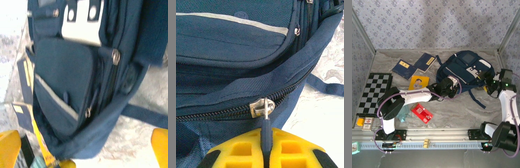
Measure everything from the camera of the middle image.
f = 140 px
Input: Need to know if the spot at (191, 80) is further from the camera than the spot at (264, 149). Answer in JSON.
Output: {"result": true}
Input: What's the depth to the spot at (336, 35) in centimetres? Answer in JSON.
Output: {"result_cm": 29.9}
Input: For this image, is the camera closer to the spot at (298, 102) or not, when compared with the spot at (295, 141)? Answer in JSON.
Output: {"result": false}
